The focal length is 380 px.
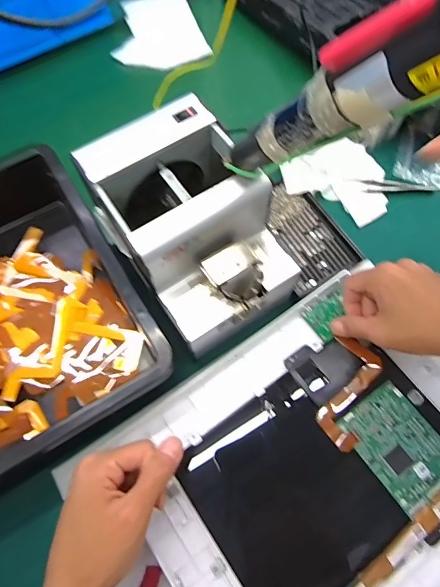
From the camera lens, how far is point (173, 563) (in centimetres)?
31.8

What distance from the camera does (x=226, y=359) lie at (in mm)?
383

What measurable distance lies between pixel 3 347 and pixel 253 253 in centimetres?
26.8

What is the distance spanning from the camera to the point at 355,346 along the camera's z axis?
38.0 centimetres

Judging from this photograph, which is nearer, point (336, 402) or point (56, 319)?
point (336, 402)

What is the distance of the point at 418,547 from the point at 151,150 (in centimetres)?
40.4

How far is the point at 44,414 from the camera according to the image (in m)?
0.38

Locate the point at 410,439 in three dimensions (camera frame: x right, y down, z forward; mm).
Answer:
(174, 133, 348)

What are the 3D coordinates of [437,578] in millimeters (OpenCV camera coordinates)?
(180, 236, 316)

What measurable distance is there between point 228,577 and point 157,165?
354 mm

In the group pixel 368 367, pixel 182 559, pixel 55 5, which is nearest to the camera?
pixel 182 559

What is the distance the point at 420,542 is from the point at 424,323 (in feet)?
0.61

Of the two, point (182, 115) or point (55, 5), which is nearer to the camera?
point (182, 115)

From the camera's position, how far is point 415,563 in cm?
32.6

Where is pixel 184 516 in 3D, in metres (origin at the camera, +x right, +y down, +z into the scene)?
(-0.031, 0.195, 0.335)

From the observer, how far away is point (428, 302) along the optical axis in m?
0.31

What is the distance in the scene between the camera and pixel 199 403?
1.211ft

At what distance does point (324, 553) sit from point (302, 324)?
335 millimetres

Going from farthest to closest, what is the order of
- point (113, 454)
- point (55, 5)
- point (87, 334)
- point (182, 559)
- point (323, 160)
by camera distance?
point (55, 5) > point (323, 160) > point (87, 334) > point (182, 559) > point (113, 454)

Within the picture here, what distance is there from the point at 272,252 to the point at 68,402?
0.25m

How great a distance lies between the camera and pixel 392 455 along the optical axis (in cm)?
34.3

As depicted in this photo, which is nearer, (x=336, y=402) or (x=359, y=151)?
(x=336, y=402)

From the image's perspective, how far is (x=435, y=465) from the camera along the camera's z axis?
0.34m
